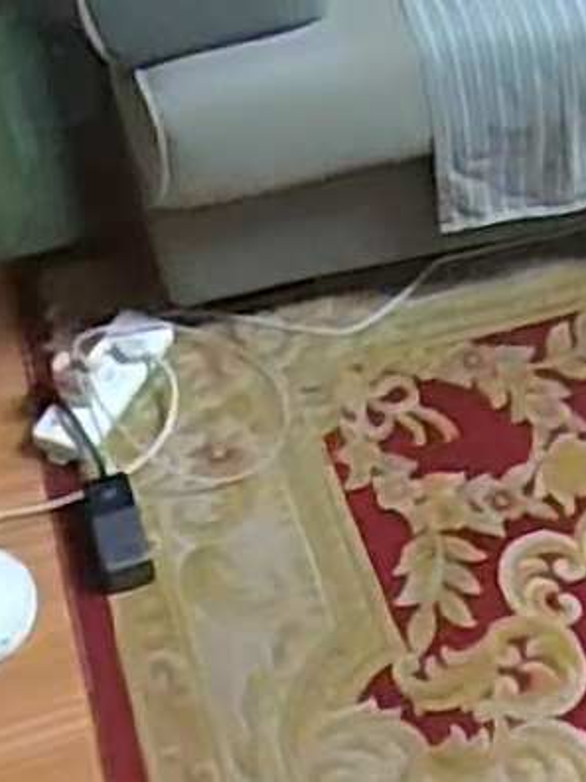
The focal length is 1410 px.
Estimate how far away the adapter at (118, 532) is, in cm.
154.1
